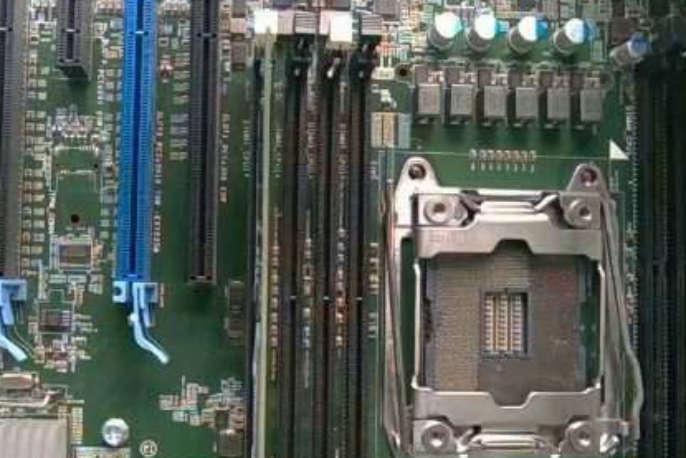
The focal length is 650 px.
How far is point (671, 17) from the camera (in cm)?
21.6
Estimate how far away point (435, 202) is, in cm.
20.6
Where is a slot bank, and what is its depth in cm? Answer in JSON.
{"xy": [331, 270], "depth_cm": 20.6}
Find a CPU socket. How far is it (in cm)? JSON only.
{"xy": [504, 311], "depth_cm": 20.8}
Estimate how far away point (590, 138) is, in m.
0.214
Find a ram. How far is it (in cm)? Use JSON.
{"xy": [263, 270], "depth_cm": 20.0}
